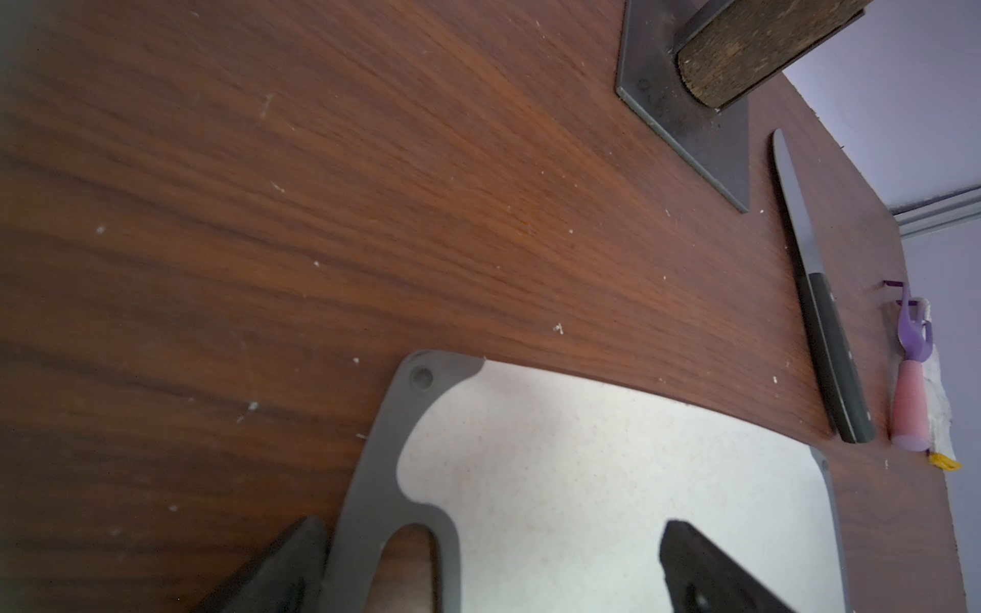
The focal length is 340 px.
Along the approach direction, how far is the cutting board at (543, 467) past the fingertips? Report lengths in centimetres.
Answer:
3.4cm
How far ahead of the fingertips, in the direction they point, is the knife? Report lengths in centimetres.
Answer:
15.9cm
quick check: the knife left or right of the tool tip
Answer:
right
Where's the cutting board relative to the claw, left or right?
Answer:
right
